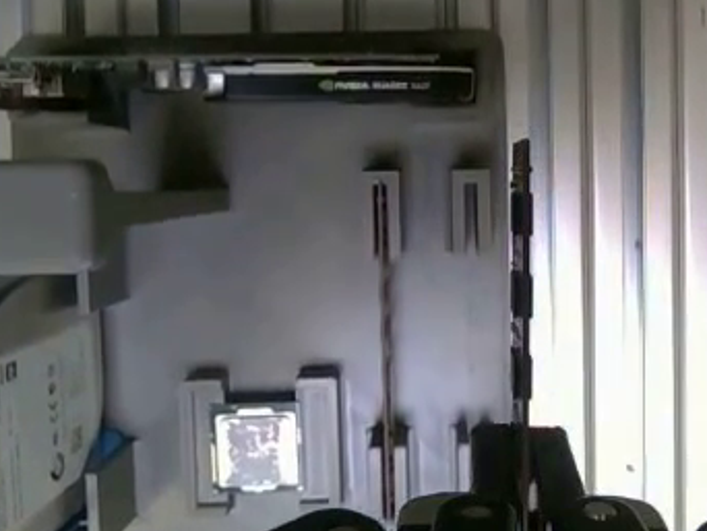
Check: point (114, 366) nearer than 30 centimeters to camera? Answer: No
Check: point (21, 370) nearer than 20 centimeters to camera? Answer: No
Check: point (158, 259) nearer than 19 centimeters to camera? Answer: No
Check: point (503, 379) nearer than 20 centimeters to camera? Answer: No
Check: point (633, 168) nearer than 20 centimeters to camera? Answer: No
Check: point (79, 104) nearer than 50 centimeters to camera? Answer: Yes
